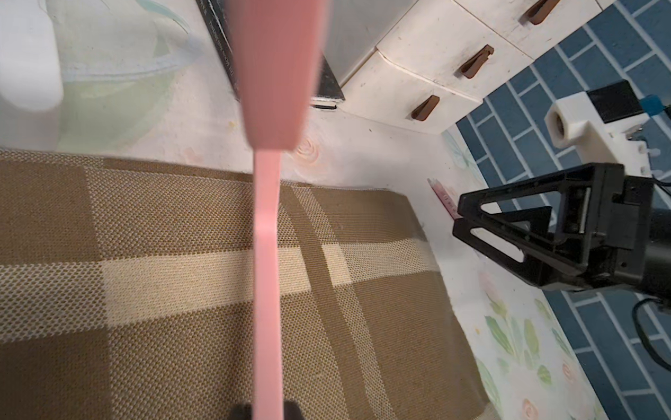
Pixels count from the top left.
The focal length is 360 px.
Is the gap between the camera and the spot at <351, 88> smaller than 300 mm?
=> No
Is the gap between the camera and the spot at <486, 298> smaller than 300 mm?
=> No
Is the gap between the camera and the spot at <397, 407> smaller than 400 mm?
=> Yes
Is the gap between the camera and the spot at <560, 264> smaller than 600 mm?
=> Yes
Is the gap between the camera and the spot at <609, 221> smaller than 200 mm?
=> No
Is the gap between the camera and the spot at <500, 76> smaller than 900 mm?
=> Yes
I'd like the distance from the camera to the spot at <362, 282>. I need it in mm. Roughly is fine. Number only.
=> 257
